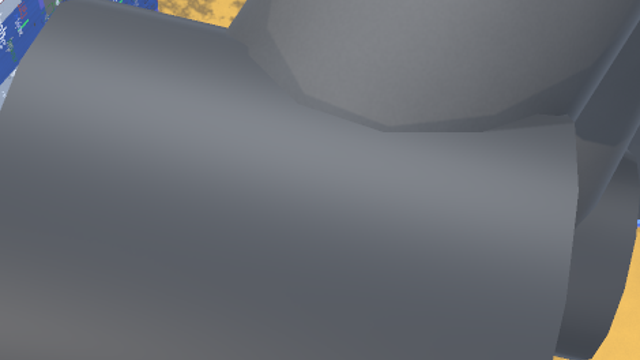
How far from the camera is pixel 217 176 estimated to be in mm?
204

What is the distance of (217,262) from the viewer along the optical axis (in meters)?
0.201

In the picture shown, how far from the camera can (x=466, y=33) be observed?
21.5 cm

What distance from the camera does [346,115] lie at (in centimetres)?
21.4

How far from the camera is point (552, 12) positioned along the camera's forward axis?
220 mm

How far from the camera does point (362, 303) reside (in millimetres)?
201

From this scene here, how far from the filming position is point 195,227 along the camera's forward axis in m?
0.201
